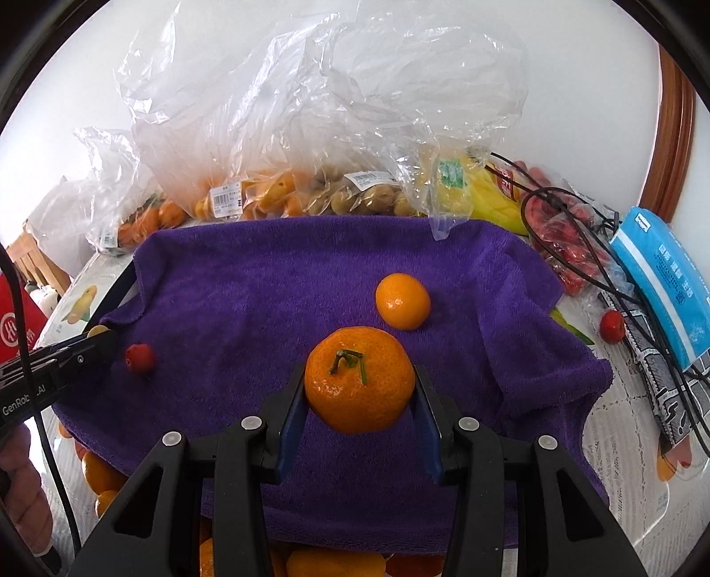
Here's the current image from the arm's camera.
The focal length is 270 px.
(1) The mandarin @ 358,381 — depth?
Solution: 9.2 centimetres.
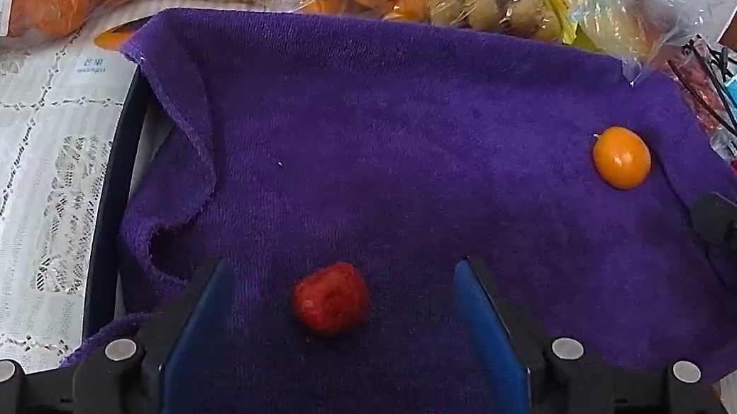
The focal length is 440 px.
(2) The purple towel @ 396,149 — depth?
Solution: 20.2 centimetres.
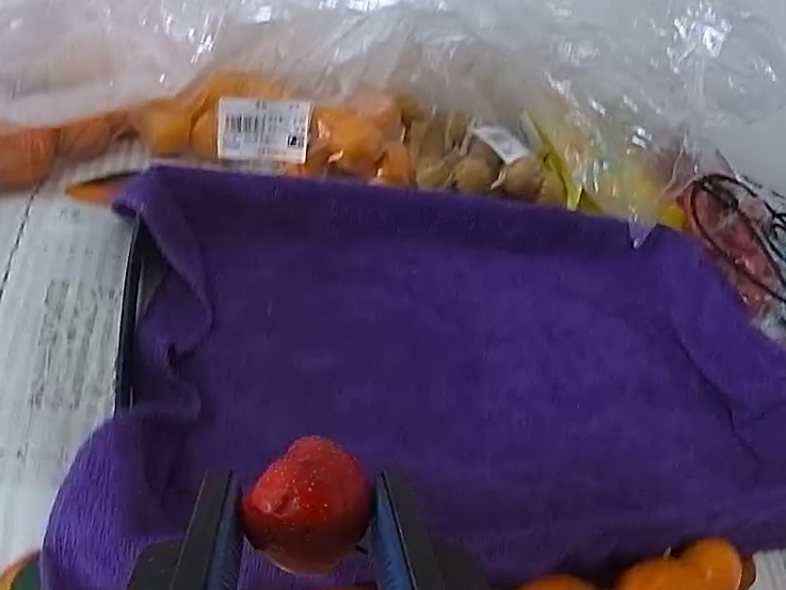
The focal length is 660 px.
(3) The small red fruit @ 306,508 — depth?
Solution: 10.7 centimetres.
